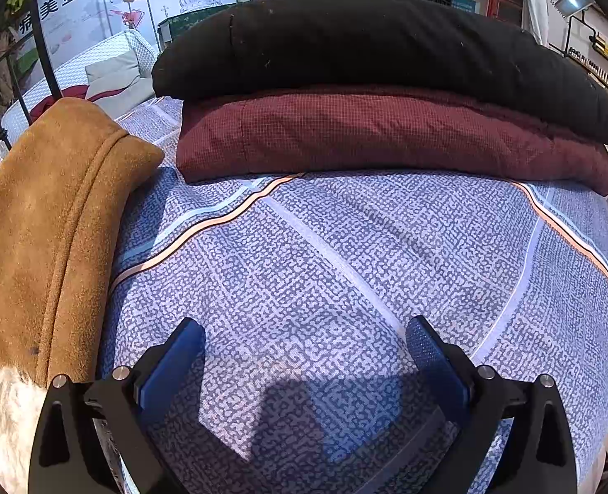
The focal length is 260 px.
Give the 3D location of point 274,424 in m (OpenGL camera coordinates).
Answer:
(-0.012, -0.071, -0.084)

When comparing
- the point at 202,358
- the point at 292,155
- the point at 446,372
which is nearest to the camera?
the point at 446,372

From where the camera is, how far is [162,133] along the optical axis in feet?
0.813

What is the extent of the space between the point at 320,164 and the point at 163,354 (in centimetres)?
14.1

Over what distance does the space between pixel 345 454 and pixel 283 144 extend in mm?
167

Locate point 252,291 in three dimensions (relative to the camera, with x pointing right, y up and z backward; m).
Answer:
(-0.025, -0.022, -0.122)

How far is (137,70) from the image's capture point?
102.1 cm

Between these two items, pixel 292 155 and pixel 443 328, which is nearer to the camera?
pixel 443 328

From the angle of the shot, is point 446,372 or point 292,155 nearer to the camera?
point 446,372

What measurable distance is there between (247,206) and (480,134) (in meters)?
0.169

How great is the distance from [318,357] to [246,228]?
8.2cm

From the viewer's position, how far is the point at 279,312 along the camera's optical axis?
0.377 feet

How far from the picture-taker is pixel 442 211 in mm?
142

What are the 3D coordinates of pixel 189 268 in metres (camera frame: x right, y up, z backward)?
(-0.062, -0.012, -0.130)

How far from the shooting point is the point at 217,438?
79 mm

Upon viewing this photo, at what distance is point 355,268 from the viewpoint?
0.125 meters

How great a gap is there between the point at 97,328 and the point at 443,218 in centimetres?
20.3

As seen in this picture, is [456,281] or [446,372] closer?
[446,372]

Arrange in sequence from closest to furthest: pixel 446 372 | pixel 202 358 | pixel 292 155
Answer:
pixel 446 372, pixel 202 358, pixel 292 155

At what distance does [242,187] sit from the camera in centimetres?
16.6

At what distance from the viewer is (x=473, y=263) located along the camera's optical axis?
0.120 m

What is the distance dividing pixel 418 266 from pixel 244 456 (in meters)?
0.121

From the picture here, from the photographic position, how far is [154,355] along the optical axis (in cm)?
7.4
